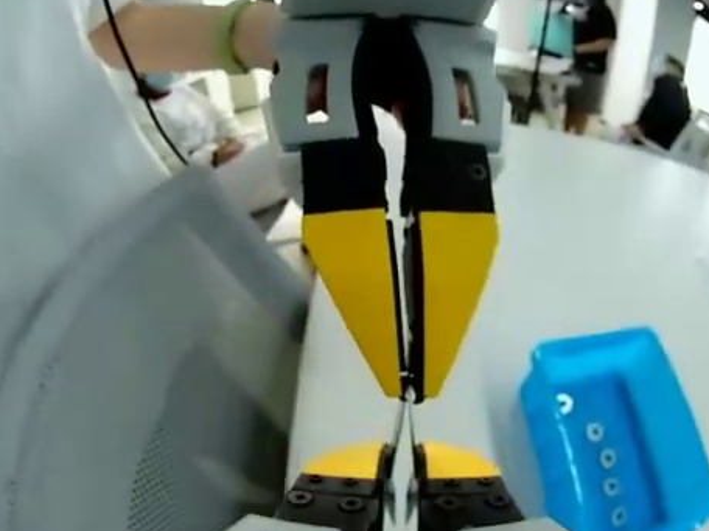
depth from camera for point (x=164, y=415)
Tell me briefly.
Maybe 17.4 cm.
Camera-wise, point (x=237, y=370) or point (x=378, y=224), which is closer? Tell me briefly.
Point (x=378, y=224) sits closer.
depth of point (x=417, y=38)
Tell me briefly.
Somewhere near 9.4 cm.
Is point (x=375, y=227) less than 4.5 cm away from where the picture was taken? (yes/no)
No.
Is point (x=451, y=460) less than 3 cm away from where the picture was taken? (yes/no)
No.
How far are point (x=417, y=38) and point (x=237, y=370) from each other? Tell me briefly.
It comes to 24.2 cm.
Guess how far point (x=240, y=401) is from the lens. Tell me briefly.
About 22.8 cm.
